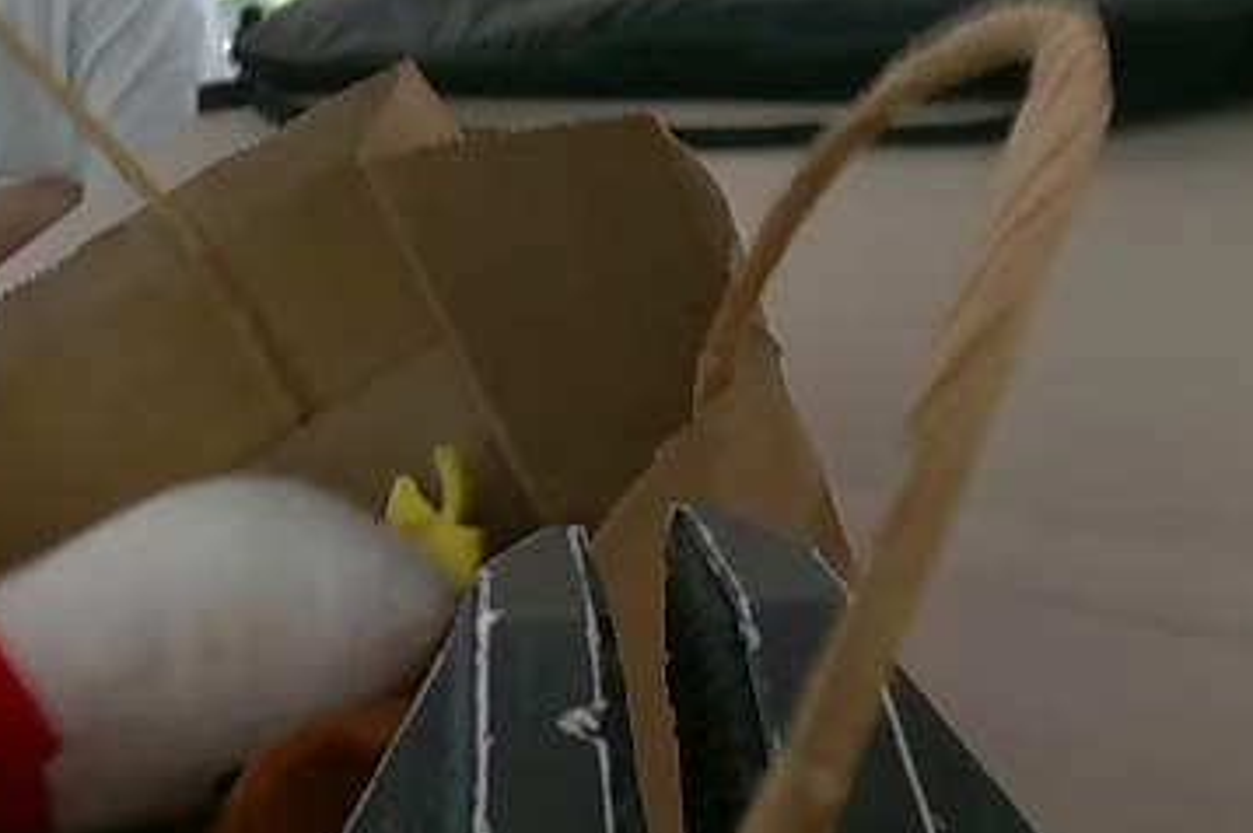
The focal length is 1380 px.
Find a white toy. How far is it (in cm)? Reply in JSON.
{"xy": [148, 645], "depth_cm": 28.2}
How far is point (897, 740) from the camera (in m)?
0.067
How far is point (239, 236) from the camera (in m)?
0.321
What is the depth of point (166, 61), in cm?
91.1
